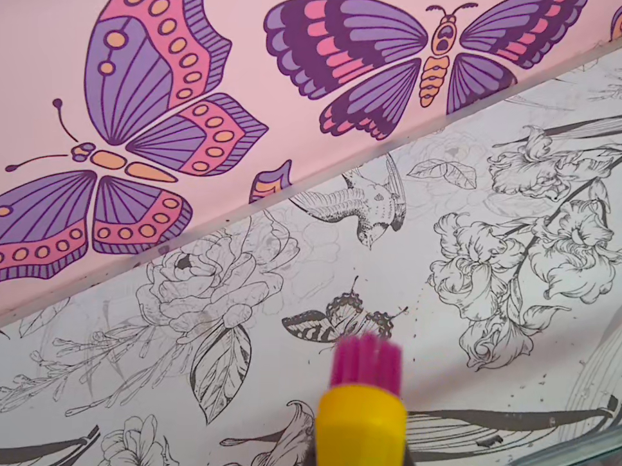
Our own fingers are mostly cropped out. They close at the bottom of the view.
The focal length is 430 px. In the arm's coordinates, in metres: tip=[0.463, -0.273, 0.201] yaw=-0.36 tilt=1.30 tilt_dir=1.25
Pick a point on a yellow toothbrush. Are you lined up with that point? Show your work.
Yellow toothbrush: pixel (359, 443)
Going straight down, the gripper lands at: (361, 444)
Gap right in the picture ≈ 0.004 m
Gap up in the picture ≈ -0.010 m
Picture right, in the arm's axes = (cos(yaw), sin(yaw)) = (cos(-0.36), sin(-0.36)) = (0.936, -0.352)
Picture up, in the arm's axes = (-sin(yaw), cos(yaw)) = (0.352, 0.936)
Move = gap right × picture right + gap up × picture up = 0.004 × (0.936, -0.352) + (-0.010) × (0.352, 0.936) = (0.000, -0.011) m
Target = tip + move = (0.463, -0.273) + (0.000, -0.011) = (0.463, -0.284) m
Distance to move = √(0.000² + (-0.011)²) = 0.011 m
Lined up (within 0.02 m)? 0.011 < 0.02, so yes
